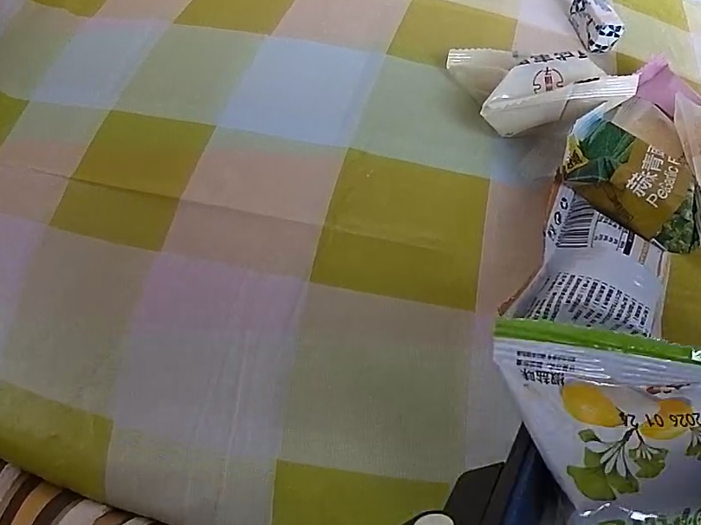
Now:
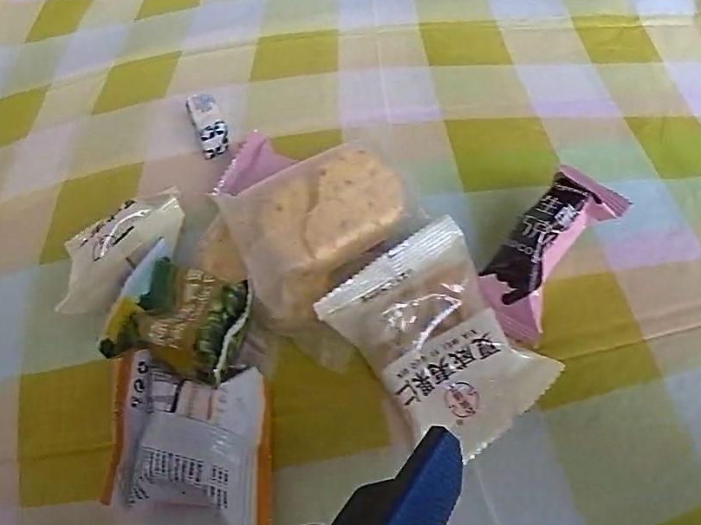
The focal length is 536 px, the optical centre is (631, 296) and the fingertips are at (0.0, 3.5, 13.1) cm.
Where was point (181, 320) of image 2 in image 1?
[657, 184]
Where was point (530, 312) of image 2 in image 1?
out of view
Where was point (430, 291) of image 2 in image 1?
out of view
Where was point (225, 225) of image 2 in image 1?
[667, 123]
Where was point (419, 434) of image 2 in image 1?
out of view
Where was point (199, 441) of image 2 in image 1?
[649, 290]
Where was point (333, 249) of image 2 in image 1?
out of view
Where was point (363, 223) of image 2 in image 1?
out of view
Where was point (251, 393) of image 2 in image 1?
[664, 271]
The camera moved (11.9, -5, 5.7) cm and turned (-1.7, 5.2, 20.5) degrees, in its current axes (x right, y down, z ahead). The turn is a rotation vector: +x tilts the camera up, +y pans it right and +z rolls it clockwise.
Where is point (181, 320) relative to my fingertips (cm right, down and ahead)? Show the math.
In image 1: (657, 184)
Lens distortion: too large to triangulate
Estimated depth ≈ 12.4 cm
Right of the camera ≈ -14.2 cm
Down from the camera ≈ 0.7 cm
From the fingertips = (right, down, depth) − fingertips = (-14.2, 0.7, 12.4) − (0.0, 3.5, 13.1) = (-14.2, -2.8, -0.7) cm
Between the fingers? no
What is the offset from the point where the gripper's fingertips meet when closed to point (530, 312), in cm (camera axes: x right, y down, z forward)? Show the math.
In image 1: out of view, so can't triangulate
Estimated depth ≈ 20.6 cm
Right of the camera = (x − centre x) × depth ÷ focal length = (530 − 631) × 20.6 ÷ 536 = -3.9 cm
Down from the camera = (y − centre y) × depth ÷ focal length = (312 − 296) × 20.6 ÷ 536 = 0.6 cm
From the fingertips = (right, down, depth) − fingertips = (-3.9, 0.6, 20.6) − (0.0, 3.5, 13.1) = (-3.9, -2.9, 7.5) cm
Between the fingers? no
